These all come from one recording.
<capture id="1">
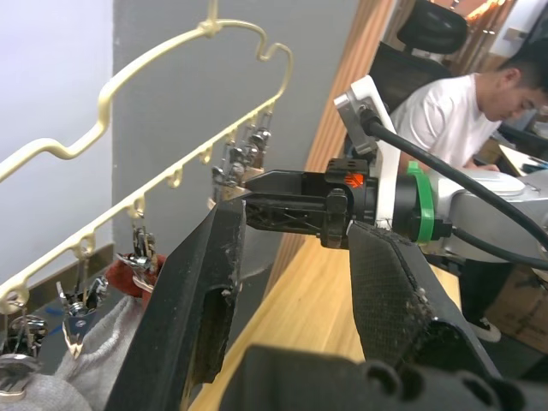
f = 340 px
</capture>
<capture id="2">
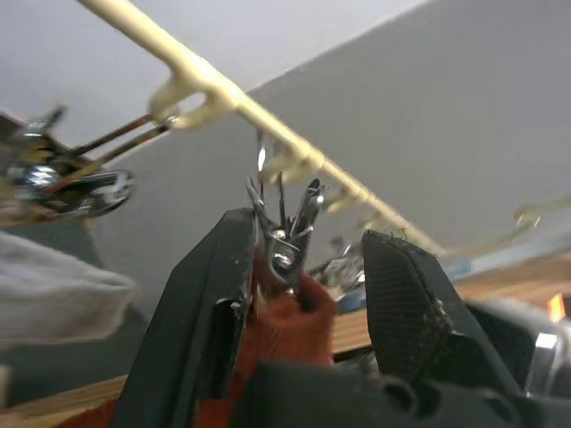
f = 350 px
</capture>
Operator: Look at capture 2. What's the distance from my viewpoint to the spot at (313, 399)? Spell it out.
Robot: two inches
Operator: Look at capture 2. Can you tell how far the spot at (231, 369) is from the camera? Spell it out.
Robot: three inches
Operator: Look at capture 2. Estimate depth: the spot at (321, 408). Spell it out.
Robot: two inches
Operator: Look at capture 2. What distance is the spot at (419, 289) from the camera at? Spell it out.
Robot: three inches
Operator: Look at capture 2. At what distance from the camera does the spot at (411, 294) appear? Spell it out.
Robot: three inches
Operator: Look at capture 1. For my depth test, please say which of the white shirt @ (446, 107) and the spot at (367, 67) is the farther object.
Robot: the white shirt @ (446, 107)
